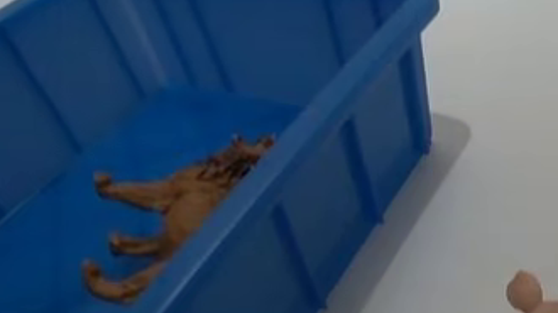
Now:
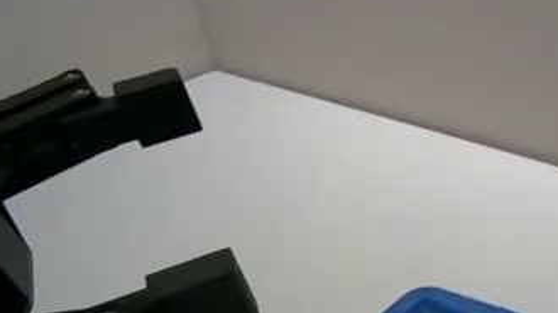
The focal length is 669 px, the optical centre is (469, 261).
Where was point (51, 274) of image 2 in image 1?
out of view
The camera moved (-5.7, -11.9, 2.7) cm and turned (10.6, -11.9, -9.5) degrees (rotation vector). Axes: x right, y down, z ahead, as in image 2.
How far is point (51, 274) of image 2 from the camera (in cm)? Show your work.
In image 1: out of view, so can't triangulate
Depth ≈ 49.8 cm
